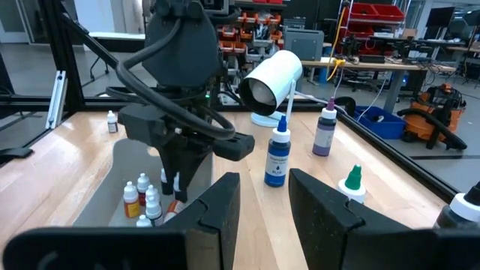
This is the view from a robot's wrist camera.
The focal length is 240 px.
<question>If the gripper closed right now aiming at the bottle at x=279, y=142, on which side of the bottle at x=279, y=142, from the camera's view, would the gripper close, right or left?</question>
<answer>Left.</answer>
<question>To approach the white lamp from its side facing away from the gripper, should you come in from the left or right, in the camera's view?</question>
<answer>Right.</answer>
